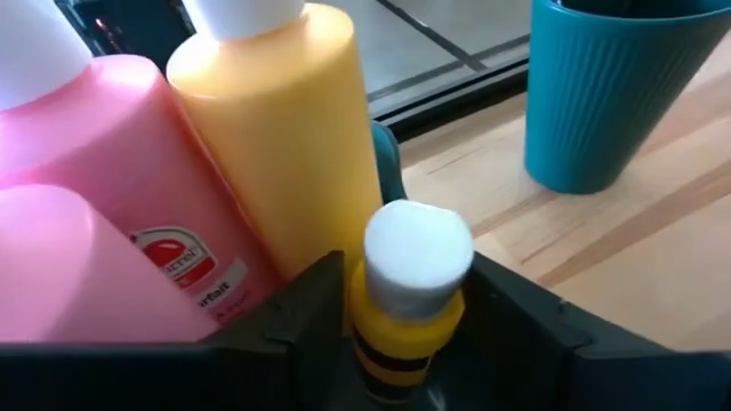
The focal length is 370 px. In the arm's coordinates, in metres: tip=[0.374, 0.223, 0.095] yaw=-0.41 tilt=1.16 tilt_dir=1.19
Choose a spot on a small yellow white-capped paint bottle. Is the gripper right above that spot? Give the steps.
Small yellow white-capped paint bottle: at (408, 299)
Spot straight below the gripper: (402, 272)
Offset right in the picture ≈ 0.000 m
Offset up in the picture ≈ -0.022 m
Picture right, in the arm's axes = (cos(yaw), sin(yaw)) = (cos(-0.41), sin(-0.41)) = (0.917, -0.399)
Picture up, in the arm's axes = (-sin(yaw), cos(yaw)) = (0.399, 0.917)
Move = offset right * picture right + offset up * picture up = 0.000 * (0.917, -0.399) + (-0.022) * (0.399, 0.917) = (-0.009, -0.020) m
Target = tip + move = (0.374, 0.223) + (-0.009, -0.020) = (0.365, 0.203) m
Distance to move = sqrt((-0.009)^2 + (-0.020)^2) = 0.022 m
Lined up (within 0.02 m)? 0.022 >= 0.02, so no
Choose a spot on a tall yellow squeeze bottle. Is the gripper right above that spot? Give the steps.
Tall yellow squeeze bottle: at (290, 136)
Spot straight below the gripper: (402, 272)
Offset right in the picture ≈ -0.025 m
Offset up in the picture ≈ 0.008 m
Picture right, in the arm's axes = (cos(yaw), sin(yaw)) = (cos(-0.41), sin(-0.41)) = (0.917, -0.399)
Picture up, in the arm's axes = (-sin(yaw), cos(yaw)) = (0.399, 0.917)
Move = offset right * picture right + offset up * picture up = -0.025 * (0.917, -0.399) + 0.008 * (0.399, 0.917) = (-0.020, 0.017) m
Target = tip + move = (0.374, 0.223) + (-0.020, 0.017) = (0.354, 0.240) m
Distance to move = sqrt((-0.020)^2 + 0.017^2) = 0.026 m
Lined up (within 0.02 m)? 0.026 >= 0.02, so no
